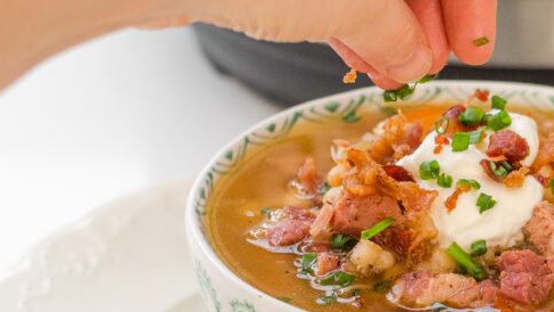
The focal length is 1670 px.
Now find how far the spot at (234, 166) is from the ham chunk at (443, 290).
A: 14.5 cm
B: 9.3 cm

B: 9.3 cm

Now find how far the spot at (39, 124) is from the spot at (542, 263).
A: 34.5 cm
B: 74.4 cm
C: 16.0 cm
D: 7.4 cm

A: 34.5 cm

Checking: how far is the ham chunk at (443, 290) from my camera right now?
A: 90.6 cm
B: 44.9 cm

B: 44.9 cm

